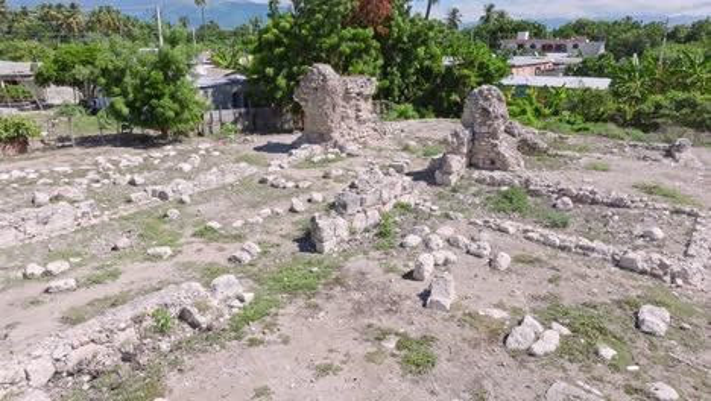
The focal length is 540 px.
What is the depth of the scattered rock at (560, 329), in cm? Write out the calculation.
Edges: (551, 322), (570, 335)
Real size ≈ 33.1 cm
Size in the image = sqrt((570 - 551)^2 + (335 - 322)^2) = 23 px
Depth = focal length * real size / size in the image = 540 * 33.1 / 23 = 777.1 cm
